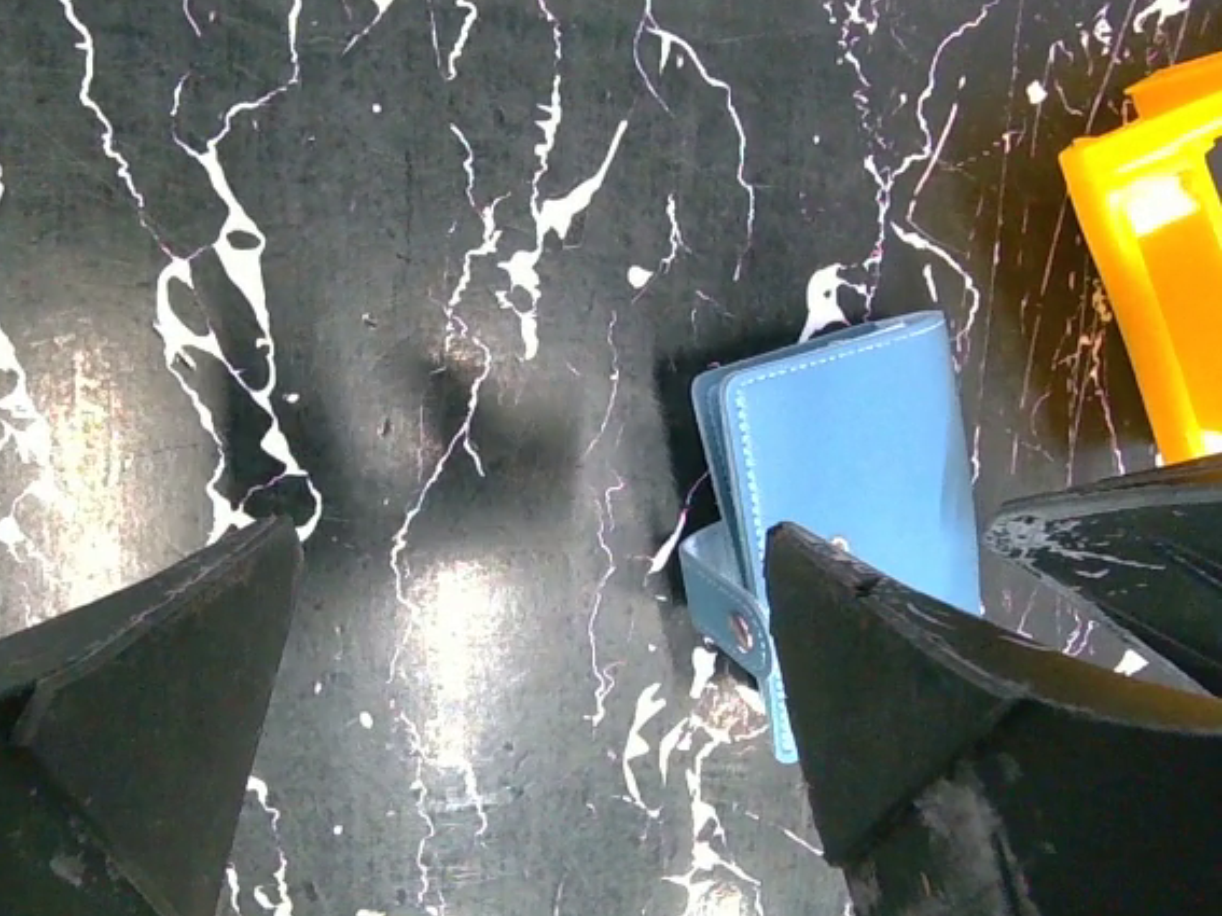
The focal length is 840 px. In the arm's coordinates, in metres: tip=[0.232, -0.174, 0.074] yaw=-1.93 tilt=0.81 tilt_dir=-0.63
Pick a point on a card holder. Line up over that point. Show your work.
Card holder: pixel (830, 434)
Spot straight below the gripper: (454, 482)
Error right in the picture ~ 0.088 m
Error up in the picture ~ 0.014 m
Picture right, in the arm's axes = (cos(yaw), sin(yaw)) = (cos(-1.93), sin(-1.93)) = (-0.352, -0.936)
Picture up, in the arm's axes = (-sin(yaw), cos(yaw)) = (0.936, -0.352)
Move = error right * picture right + error up * picture up = 0.088 * (-0.352, -0.936) + 0.014 * (0.936, -0.352) = (-0.018, -0.087) m
Goal = tip + move = (0.232, -0.174) + (-0.018, -0.087) = (0.214, -0.261) m
Length of the move = sqrt((-0.018)**2 + (-0.087)**2) = 0.089 m
Lined up before moving (within 0.02 m)? 0.089 >= 0.02, so no
